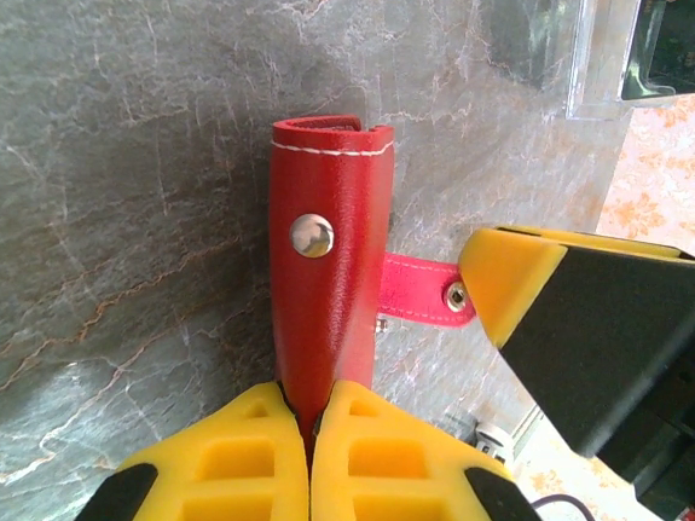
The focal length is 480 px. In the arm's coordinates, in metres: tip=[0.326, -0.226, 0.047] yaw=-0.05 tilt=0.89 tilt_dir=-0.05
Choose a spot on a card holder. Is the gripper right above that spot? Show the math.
Card holder: at (326, 260)
Going straight down, the gripper lands at: (194, 342)
Error right in the picture: about 0.001 m
Error up in the picture: about 0.035 m
Picture right, in the arm's axes = (cos(yaw), sin(yaw)) = (cos(-0.05), sin(-0.05)) = (0.999, -0.050)
Picture up, in the arm's axes = (-sin(yaw), cos(yaw)) = (0.050, 0.999)
Move = error right * picture right + error up * picture up = 0.001 * (0.999, -0.050) + 0.035 * (0.050, 0.999) = (0.003, 0.035) m
New position = tip + move = (0.326, -0.226) + (0.003, 0.035) = (0.329, -0.191) m
Length of the move = sqrt(0.003^2 + 0.035^2) = 0.035 m
Lined up (within 0.02 m)? 0.035 >= 0.02, so no
